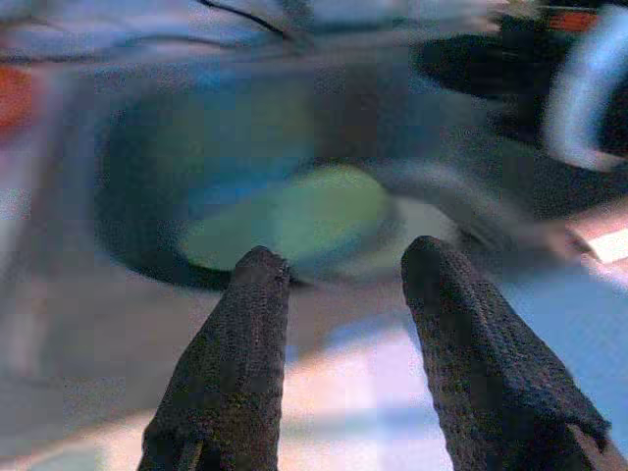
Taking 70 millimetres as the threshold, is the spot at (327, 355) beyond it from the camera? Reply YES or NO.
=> YES
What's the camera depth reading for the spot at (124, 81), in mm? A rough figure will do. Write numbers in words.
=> three hundred seventy-six millimetres
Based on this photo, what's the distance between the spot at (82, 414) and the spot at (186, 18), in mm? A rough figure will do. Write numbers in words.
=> four hundred thirty-four millimetres
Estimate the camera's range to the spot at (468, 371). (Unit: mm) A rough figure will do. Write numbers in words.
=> sixty-six millimetres
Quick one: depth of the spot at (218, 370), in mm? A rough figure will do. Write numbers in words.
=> sixty-three millimetres
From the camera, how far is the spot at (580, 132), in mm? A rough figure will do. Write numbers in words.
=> one hundred fifty-nine millimetres
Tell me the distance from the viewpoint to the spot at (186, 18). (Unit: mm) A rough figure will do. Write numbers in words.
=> four hundred thirty-five millimetres
